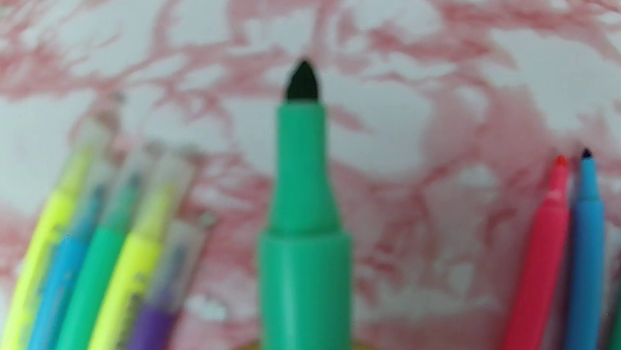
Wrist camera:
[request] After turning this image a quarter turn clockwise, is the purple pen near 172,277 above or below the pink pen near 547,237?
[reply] above
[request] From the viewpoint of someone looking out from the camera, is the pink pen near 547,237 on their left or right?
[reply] right
